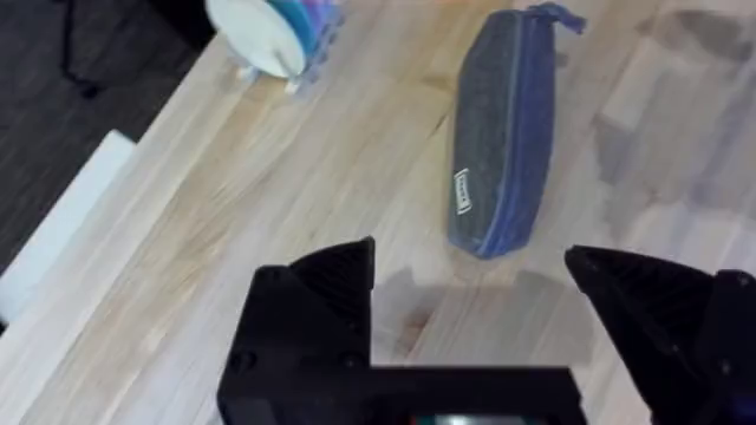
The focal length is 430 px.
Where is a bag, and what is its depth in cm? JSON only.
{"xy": [502, 130], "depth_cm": 33.4}
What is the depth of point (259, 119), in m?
0.487
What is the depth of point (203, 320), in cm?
44.3
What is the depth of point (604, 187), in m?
0.399
